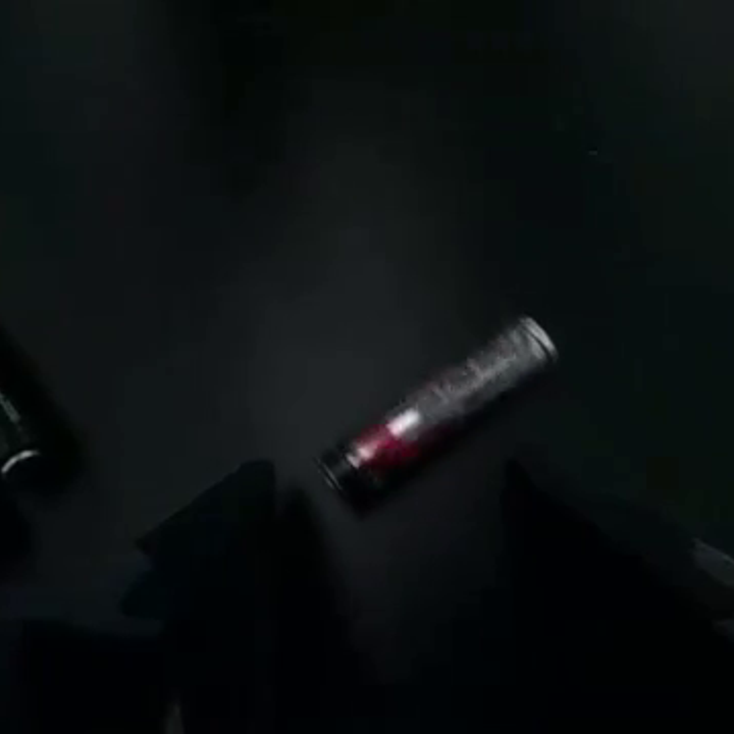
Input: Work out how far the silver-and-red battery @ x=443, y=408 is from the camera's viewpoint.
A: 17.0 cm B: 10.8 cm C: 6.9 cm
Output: B
